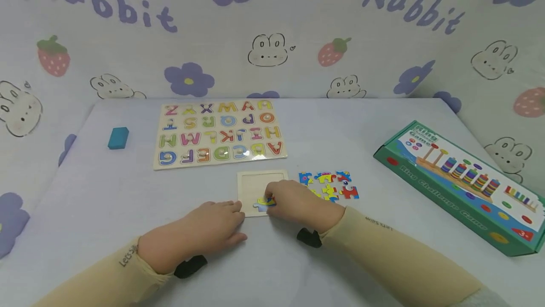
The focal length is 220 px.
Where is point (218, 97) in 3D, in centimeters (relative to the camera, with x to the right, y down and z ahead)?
(-14.2, -17.3, 63.2)

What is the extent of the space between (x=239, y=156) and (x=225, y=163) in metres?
0.037

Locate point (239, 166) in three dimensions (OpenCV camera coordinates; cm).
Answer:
(-6.4, 3.3, 49.4)

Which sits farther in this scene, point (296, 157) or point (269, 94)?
point (269, 94)

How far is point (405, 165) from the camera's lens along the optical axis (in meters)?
0.484

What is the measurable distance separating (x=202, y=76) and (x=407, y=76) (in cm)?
55.8

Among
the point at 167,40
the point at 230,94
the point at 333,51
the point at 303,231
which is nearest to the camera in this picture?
the point at 303,231

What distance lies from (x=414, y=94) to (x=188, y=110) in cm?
68.7

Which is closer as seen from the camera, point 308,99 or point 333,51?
point 333,51

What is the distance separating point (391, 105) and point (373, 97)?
5.9 cm

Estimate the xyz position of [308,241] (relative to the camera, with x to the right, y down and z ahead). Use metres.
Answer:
(0.069, 0.167, 0.376)

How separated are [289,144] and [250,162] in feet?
0.355

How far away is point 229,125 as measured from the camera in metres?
0.562

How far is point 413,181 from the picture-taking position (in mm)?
480

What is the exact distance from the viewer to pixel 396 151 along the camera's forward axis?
0.484 meters

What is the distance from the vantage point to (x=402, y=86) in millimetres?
650

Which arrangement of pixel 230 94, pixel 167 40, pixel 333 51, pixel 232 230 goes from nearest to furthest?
pixel 232 230 → pixel 167 40 → pixel 333 51 → pixel 230 94

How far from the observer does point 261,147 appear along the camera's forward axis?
52.4 centimetres

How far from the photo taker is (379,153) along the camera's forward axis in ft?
1.695

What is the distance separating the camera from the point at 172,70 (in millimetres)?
546

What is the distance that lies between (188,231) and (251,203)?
0.169 meters

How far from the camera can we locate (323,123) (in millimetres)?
595

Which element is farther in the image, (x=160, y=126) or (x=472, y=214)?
(x=160, y=126)
